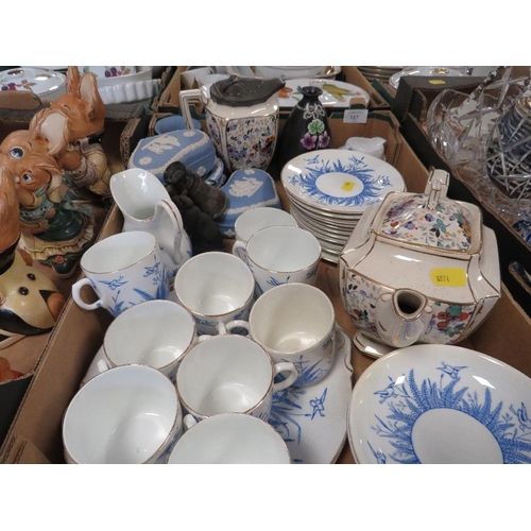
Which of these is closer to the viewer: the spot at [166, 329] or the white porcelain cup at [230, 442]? Looks like the white porcelain cup at [230, 442].
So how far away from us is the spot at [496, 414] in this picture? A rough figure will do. 20 in, roughly.
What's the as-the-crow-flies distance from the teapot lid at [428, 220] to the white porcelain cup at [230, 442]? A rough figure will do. approx 10 in
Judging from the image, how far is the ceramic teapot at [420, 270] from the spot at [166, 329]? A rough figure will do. About 10 in apart.
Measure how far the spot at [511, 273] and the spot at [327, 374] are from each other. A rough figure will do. Estimated: 8 in.
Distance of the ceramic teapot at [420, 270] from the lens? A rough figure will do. That's 20 in.
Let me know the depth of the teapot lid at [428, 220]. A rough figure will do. About 21 in from the camera.
